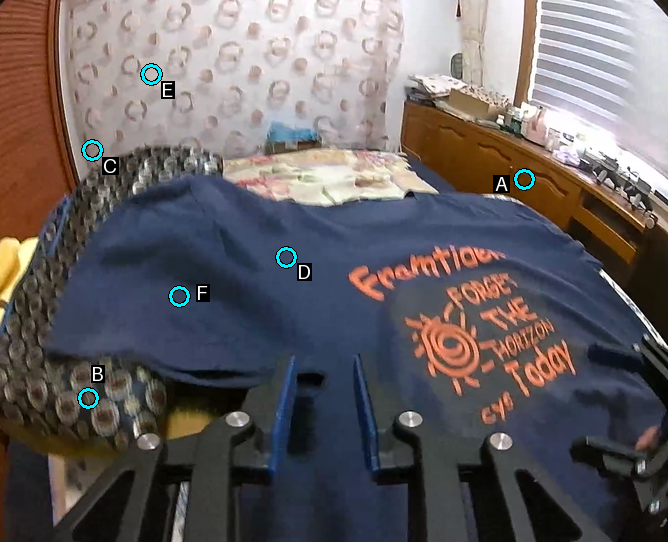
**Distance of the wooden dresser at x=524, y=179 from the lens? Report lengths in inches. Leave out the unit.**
50.0

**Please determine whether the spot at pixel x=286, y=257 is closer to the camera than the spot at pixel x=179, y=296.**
No

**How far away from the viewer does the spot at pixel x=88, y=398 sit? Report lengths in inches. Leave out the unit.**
3.9

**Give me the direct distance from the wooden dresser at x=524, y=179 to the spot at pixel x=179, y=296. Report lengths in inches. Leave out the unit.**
63.7

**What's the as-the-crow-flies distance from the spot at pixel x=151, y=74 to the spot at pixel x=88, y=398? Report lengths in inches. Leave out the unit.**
80.2

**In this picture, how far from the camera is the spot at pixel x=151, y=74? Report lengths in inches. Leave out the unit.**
51.5

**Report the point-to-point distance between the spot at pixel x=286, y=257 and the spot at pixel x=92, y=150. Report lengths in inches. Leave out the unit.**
82.6

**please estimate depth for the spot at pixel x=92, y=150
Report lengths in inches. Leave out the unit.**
55.4

